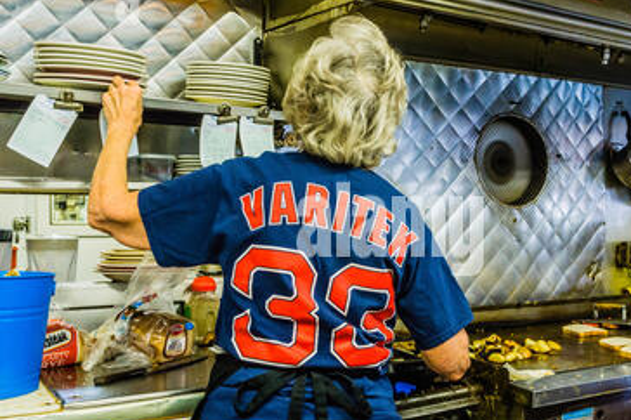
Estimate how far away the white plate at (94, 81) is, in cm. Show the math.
Edge pixels: (32, 78), (141, 82)
Real span ≈ 32.3 cm
Span in pixels = sqrt((141 - 32)^2 + (82 - 78)^2) = 109 px
Focal length ≈ 640 px
Depth = focal length * real span / span in pixels = 640 * 32.3 / 109 = 189.7 cm
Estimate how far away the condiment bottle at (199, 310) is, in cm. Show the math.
Edge pixels: (208, 275), (199, 345)
Real span ≈ 24.9 cm
Span in pixels = sqrt((208 - 199)^2 + (345 - 275)^2) = 71 px
Depth = focal length * real span / span in pixels = 640 * 24.9 / 71 = 224.5 cm
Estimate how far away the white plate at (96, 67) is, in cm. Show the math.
Edge pixels: (34, 63), (146, 70)
Real span ≈ 32.8 cm
Span in pixels = sqrt((146 - 34)^2 + (70 - 63)^2) = 112 px
Depth = focal length * real span / span in pixels = 640 * 32.8 / 112 = 187.4 cm
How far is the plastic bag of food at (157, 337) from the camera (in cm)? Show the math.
Edge pixels: (128, 335), (193, 335)
Real span ≈ 19.6 cm
Span in pixels = 193 - 128 = 65 px
Depth = focal length * real span / span in pixels = 640 * 19.6 / 65 = 193.0 cm
